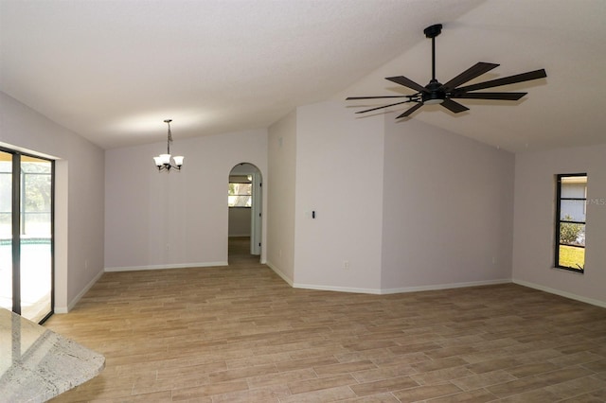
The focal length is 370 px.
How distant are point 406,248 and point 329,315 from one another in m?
1.91

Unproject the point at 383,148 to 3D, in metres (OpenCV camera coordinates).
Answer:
(1.25, -0.81, 5.73)

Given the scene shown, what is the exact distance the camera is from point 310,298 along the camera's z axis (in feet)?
17.9

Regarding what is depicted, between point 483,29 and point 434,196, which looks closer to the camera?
point 483,29

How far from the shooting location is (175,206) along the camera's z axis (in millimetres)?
7336

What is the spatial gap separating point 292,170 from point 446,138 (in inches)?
104

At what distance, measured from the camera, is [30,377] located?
1305 mm

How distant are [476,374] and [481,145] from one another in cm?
436

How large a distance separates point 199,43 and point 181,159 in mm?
3721

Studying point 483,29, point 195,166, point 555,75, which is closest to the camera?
point 483,29

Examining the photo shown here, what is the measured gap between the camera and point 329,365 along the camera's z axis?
3354mm

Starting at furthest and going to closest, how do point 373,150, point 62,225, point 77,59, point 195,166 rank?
point 195,166, point 373,150, point 62,225, point 77,59

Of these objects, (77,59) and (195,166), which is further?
(195,166)

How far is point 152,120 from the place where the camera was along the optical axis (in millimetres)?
4812

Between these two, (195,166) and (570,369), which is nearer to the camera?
(570,369)

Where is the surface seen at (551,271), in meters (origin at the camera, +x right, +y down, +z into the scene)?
(4.08, 1.16, 6.07)

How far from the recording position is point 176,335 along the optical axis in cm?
400

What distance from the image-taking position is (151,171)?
23.5 ft

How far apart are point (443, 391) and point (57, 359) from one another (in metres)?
2.72

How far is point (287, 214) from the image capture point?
6.45 m

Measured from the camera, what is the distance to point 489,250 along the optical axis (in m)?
6.54

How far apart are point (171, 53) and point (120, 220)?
5382mm

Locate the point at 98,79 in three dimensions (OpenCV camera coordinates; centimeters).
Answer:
(-156, -93, 284)
